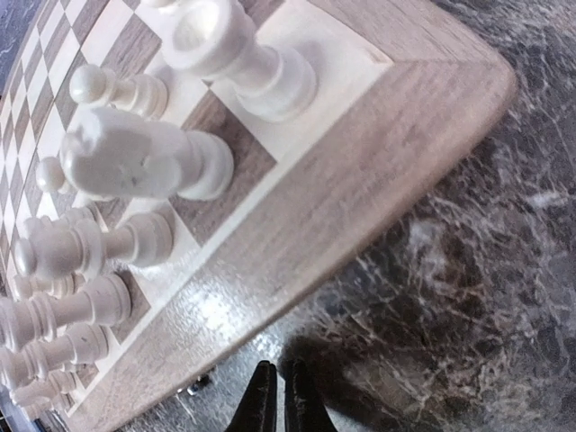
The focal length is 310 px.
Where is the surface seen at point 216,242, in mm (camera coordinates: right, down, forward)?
(-16, 6, 77)

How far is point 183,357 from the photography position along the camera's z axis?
86 millimetres

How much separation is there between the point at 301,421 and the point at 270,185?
0.183ft

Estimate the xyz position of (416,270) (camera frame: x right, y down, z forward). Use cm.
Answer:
(3.8, 1.5, 7.9)

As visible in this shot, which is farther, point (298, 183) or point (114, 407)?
point (114, 407)

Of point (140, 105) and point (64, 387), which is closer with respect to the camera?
point (140, 105)

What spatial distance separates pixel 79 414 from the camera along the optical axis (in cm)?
13.1

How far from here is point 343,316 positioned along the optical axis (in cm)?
8.8

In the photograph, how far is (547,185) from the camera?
61 millimetres

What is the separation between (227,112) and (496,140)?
7.2cm

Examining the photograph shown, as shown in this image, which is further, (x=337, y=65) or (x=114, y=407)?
(x=114, y=407)

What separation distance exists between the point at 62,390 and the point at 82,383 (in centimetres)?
1.6

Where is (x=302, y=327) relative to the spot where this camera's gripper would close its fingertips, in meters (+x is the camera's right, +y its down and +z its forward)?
(0.007, -0.017, 0.001)

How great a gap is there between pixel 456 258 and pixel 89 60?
0.156m

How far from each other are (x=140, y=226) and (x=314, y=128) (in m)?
0.052

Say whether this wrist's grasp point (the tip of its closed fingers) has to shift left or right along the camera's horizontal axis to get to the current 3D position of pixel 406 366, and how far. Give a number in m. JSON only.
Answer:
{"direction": "right", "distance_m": 0.037}

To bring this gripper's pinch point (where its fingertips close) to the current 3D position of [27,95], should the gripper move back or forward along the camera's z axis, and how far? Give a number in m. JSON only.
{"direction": "forward", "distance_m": 0.053}

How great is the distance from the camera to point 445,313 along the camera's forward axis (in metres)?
0.075

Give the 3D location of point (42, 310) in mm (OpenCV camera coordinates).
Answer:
(-68, 27, 68)

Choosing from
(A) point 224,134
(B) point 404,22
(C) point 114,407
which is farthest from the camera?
(C) point 114,407

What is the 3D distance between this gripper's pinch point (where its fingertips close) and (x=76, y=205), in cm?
10.3

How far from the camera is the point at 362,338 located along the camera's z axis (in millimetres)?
86

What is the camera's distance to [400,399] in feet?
0.263

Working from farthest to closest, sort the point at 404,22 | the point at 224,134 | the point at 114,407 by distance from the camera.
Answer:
the point at 114,407, the point at 224,134, the point at 404,22

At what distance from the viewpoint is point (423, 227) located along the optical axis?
7.8cm

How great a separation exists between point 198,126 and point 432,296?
7.9 centimetres

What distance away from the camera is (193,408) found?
0.391 ft
